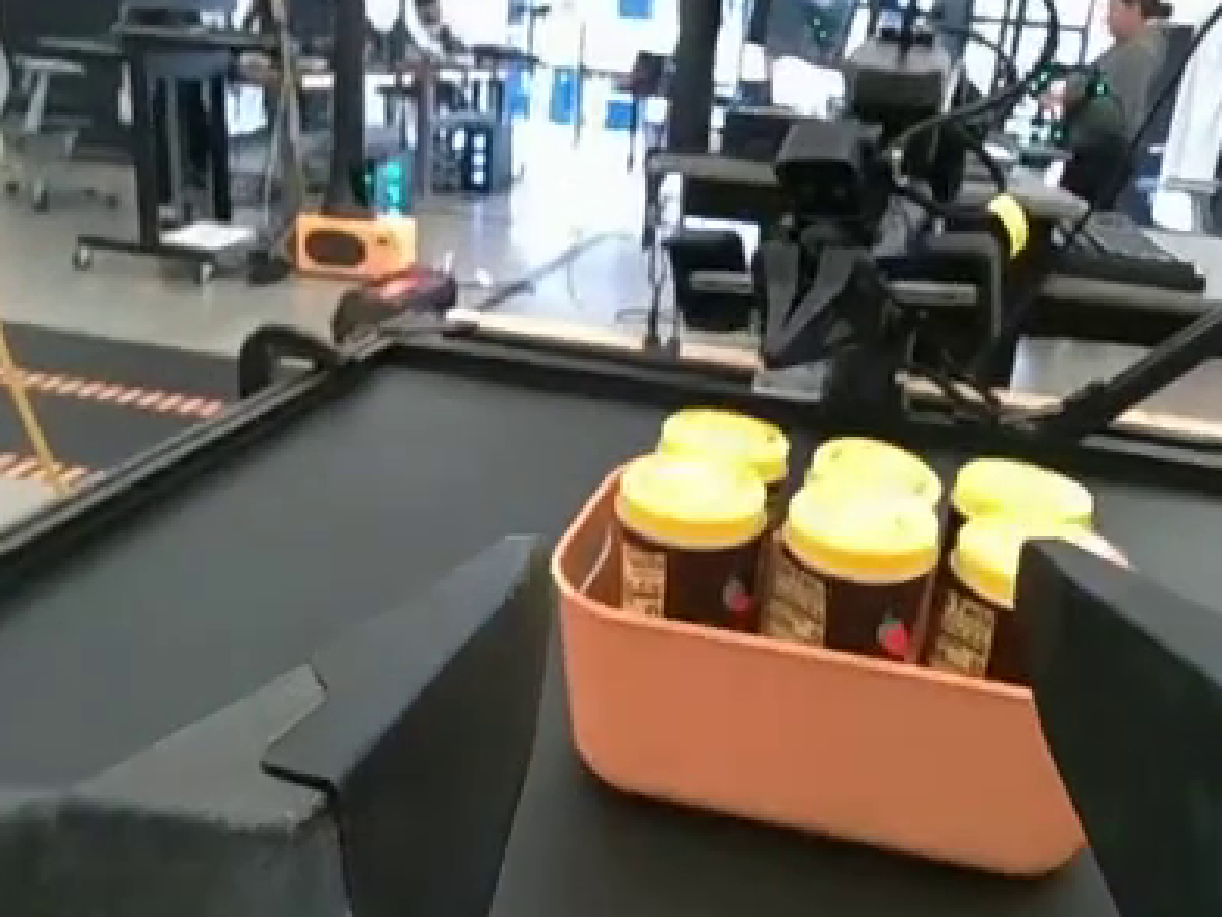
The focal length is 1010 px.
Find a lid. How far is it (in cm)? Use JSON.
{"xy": [690, 500], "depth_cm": 32.6}
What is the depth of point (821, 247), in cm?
56.1
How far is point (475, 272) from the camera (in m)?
4.156
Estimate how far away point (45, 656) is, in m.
0.390
